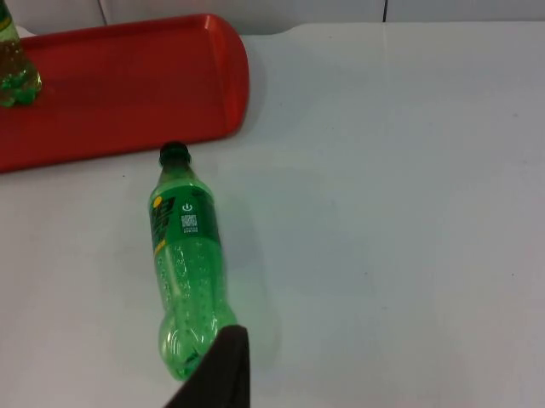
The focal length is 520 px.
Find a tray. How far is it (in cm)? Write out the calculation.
Location: (133, 87)
Edges: (36, 101), (248, 69)
Apparent size = √((248 - 36)² + (101 - 69)²) = 214 px
Physical size ≈ 26.2 cm
Distance from the camera = focal length × physical size / apparent size = 520 × 26.2 / 214 = 63.7 cm
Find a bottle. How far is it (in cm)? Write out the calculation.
Location: (182, 216)
Edges: (155, 262), (221, 257)
Apparent size = √((221 - 155)² + (262 - 257)²) = 66 px
Physical size ≈ 5.4 cm
Distance from the camera = focal length × physical size / apparent size = 520 × 5.4 / 66 = 42.5 cm
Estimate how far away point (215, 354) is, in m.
0.099
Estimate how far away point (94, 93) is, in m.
0.644
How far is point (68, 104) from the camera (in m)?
0.633
